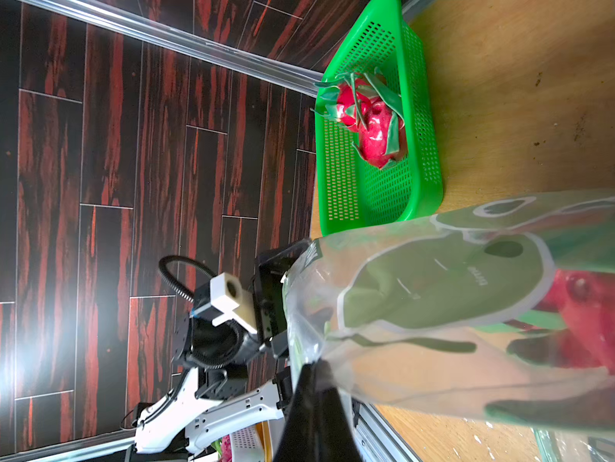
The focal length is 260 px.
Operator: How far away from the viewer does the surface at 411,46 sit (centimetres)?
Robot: 40.0
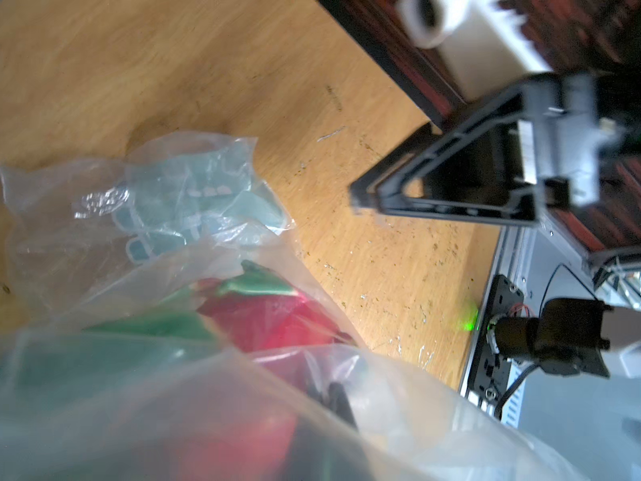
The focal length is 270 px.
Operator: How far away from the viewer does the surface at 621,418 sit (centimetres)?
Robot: 56.0
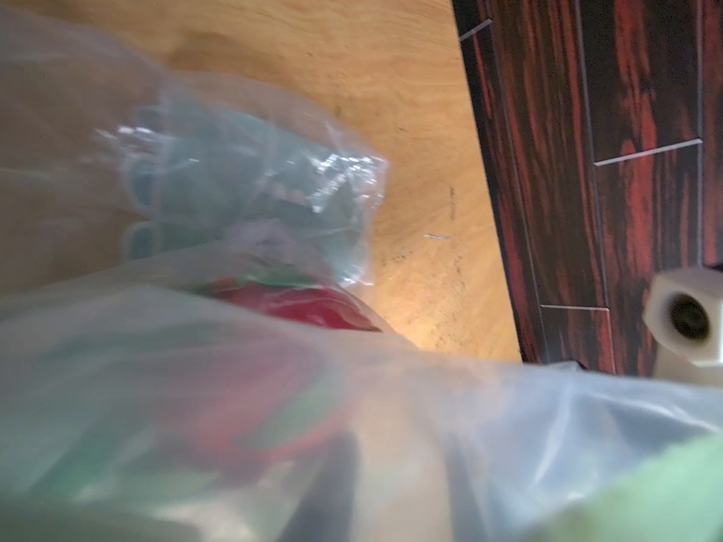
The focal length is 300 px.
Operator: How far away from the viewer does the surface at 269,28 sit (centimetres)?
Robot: 23.7
